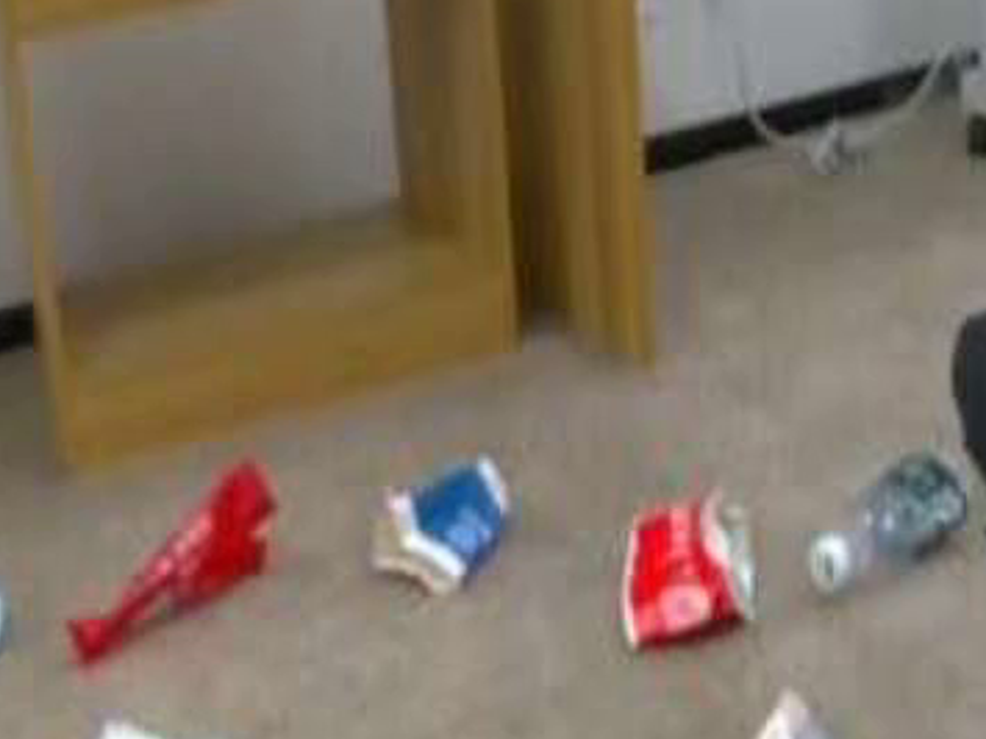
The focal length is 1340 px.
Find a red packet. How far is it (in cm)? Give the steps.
Location: (684, 551)
Edges: (624, 583), (748, 552)
Span in pixels = √((748 − 624)² + (583 − 552)²) = 128 px
True span ≈ 10.2 cm
Distance from the camera = focal length × true span / span in pixels = 1340 × 10.2 / 128 = 106.8 cm
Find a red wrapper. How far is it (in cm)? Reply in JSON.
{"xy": [212, 551], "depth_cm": 125.6}
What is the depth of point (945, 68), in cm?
233.8
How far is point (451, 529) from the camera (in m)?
1.239
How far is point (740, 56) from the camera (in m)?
2.249
